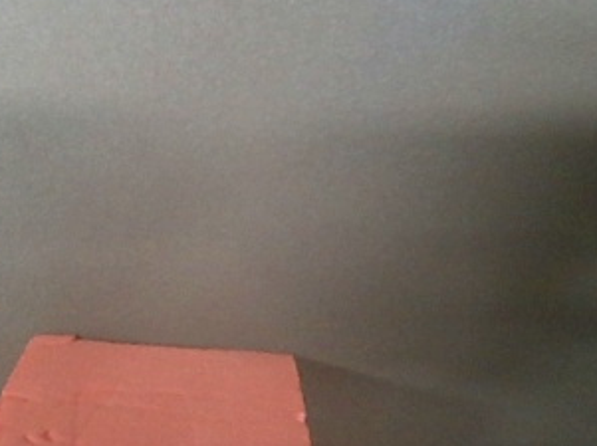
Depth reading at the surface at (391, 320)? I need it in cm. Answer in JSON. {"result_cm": 18.0}
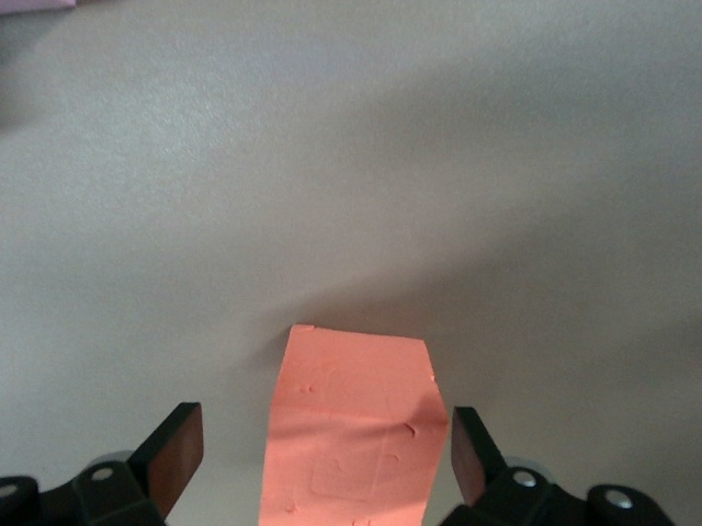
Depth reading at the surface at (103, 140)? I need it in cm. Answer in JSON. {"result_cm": 17.2}
